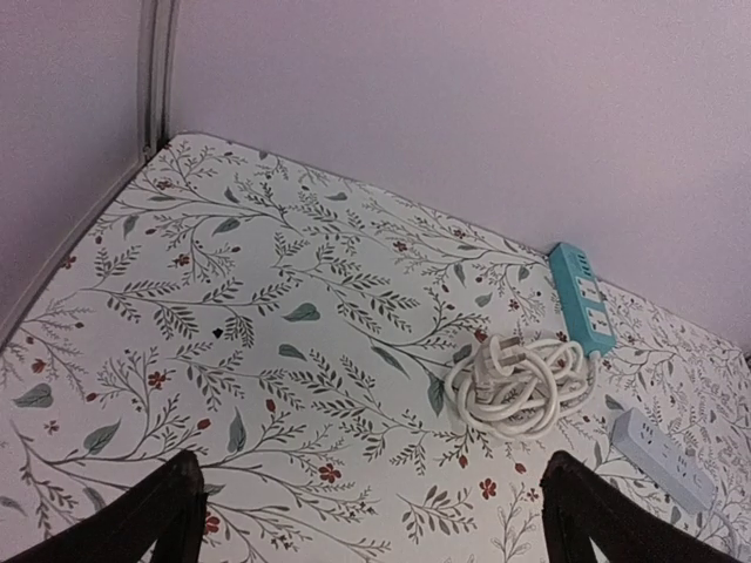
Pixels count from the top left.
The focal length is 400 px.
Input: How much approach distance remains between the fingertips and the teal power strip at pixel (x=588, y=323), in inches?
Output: approx. 11.2 inches
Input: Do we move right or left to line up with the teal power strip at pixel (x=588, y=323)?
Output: right
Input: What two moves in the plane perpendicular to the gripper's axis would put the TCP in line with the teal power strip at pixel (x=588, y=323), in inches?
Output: right: 9.5 inches, down: 5.2 inches
